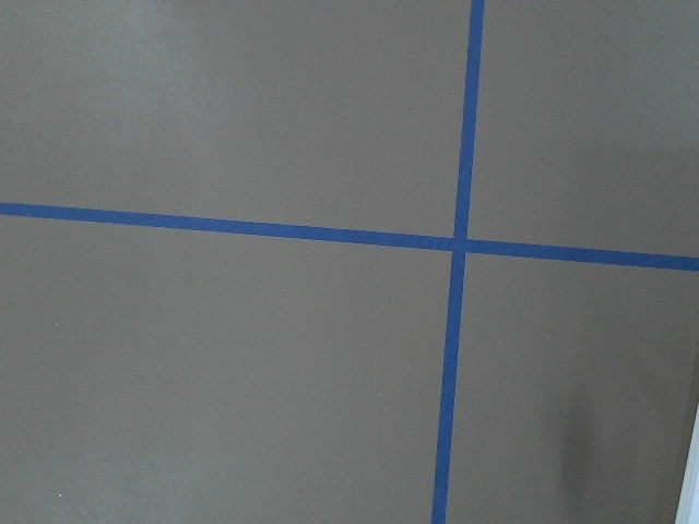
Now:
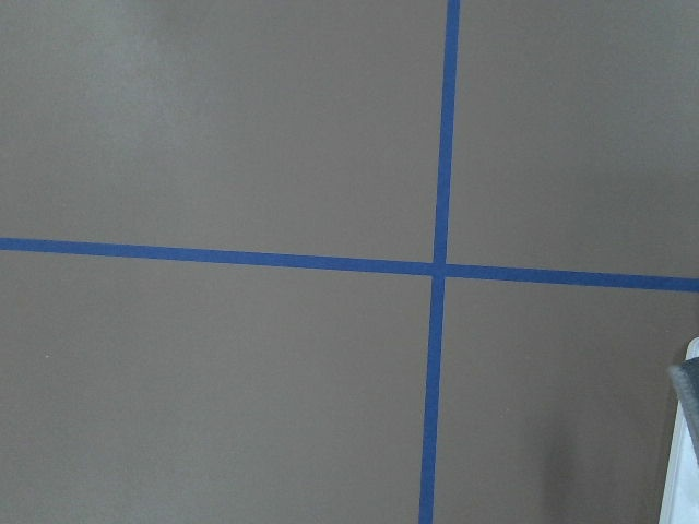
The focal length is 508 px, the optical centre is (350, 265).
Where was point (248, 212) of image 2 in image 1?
[264, 182]
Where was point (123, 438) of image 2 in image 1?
[134, 409]
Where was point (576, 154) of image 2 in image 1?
[604, 129]
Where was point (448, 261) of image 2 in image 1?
[469, 236]
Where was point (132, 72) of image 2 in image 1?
[147, 35]
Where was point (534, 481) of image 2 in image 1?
[551, 463]
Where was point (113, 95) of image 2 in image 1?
[126, 59]
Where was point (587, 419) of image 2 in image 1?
[607, 401]
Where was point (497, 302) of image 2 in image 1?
[518, 280]
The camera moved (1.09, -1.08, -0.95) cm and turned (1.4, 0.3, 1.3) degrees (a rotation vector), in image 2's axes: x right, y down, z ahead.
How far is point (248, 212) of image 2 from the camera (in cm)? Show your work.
Same point in image 1: (264, 182)
Lens distortion: small
Corrected for the turn = (264, 182) rotated by (-1.4, -0.3, -1.3) degrees = (260, 197)
Shift in y = 197 - 212 = -15 px
Pixels from centre = 197 - 265 = -68 px
Depth = (focal length * move down - pixels from centre * move ahead) / shift = (508 * (-1.08) - (-68) * (-0.95)) / (-15) = (-548.64 - 64.6) / (-15) = -613.24 / (-15) = 40.9 cm
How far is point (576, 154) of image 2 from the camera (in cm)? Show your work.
Same point in image 1: (604, 129)
Lens distortion: small
Corrected for the turn = (604, 129) rotated by (-1.4, -0.3, -1.3) degrees = (596, 137)
Shift in x = 596 - 576 = 20 px
Pixels from centre = 596 - 350 = 246 px
Depth = (focal length * move right - pixels from centre * move ahead) / shift = (508 * 1.09 - 246 * (-0.95)) / 20 = (553.72 - (-233.7)) / 20 = 787.42 / 20 = 39.4 cm
